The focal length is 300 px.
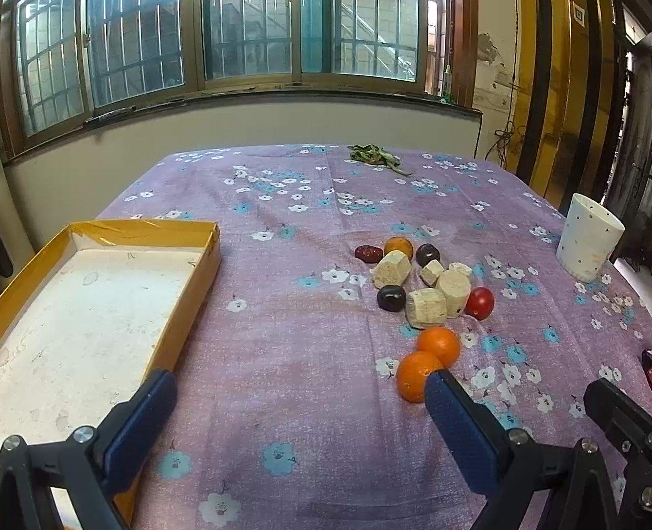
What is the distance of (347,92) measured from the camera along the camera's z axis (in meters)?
1.15

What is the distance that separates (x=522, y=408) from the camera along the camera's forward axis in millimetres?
180

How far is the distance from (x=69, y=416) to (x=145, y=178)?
521mm

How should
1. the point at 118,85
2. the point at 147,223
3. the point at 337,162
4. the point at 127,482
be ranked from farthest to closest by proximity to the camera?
the point at 118,85 > the point at 337,162 > the point at 147,223 > the point at 127,482

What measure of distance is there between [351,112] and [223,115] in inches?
22.30

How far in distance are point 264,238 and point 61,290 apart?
0.26 m

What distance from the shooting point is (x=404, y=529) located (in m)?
0.12

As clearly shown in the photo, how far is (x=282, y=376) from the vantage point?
0.20m

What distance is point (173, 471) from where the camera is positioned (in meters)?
0.14

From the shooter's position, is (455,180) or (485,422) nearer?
(485,422)

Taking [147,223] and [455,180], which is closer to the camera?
[147,223]

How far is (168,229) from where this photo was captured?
302mm

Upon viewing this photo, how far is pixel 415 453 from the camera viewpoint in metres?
0.16

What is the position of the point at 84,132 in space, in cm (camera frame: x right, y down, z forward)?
(-118.9, -70.3, 103.1)

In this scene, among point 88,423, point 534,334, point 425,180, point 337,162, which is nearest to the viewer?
point 88,423

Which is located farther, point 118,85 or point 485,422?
point 118,85

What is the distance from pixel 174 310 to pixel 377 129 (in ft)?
4.26

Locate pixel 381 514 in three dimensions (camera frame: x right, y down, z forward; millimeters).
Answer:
(36, 141, 125)

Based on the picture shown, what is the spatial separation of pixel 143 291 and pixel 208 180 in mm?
286

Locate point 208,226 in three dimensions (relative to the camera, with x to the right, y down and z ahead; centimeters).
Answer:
(-12.4, -4.2, 29.9)

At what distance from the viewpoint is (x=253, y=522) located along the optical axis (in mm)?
117

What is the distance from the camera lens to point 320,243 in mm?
337
